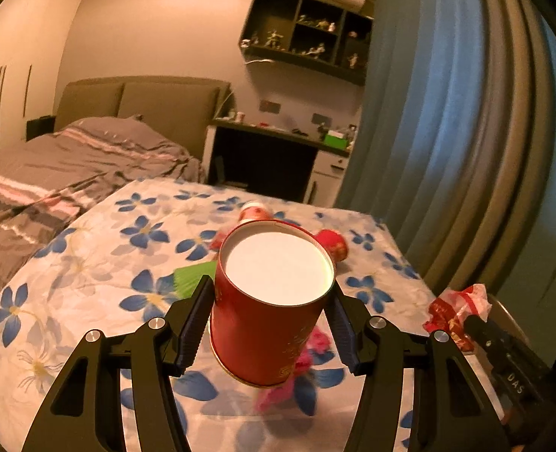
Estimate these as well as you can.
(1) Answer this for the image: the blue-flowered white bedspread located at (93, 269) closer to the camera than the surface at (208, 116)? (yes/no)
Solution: Yes.
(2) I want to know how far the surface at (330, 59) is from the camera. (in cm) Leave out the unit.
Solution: 142.5
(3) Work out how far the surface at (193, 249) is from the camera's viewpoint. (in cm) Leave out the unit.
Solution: 38.3
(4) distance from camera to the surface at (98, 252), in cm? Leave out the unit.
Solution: 29.2
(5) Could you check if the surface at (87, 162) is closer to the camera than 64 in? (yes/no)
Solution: Yes.
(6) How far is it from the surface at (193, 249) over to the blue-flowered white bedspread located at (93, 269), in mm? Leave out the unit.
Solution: 181
